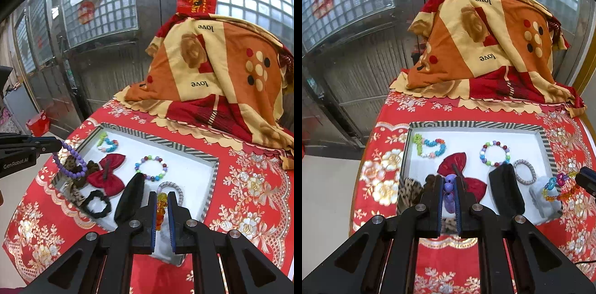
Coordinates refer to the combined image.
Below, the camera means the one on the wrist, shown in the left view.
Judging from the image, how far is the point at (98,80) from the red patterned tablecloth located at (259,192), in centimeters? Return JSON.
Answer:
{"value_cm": 109.1}
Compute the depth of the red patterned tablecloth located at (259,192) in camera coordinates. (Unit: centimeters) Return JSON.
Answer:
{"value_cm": 23.5}
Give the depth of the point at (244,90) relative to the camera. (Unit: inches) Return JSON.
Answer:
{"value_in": 13.4}
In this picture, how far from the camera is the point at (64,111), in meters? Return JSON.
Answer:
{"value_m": 1.387}
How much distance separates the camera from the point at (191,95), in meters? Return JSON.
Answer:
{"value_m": 0.429}
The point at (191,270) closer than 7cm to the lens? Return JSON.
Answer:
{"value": false}
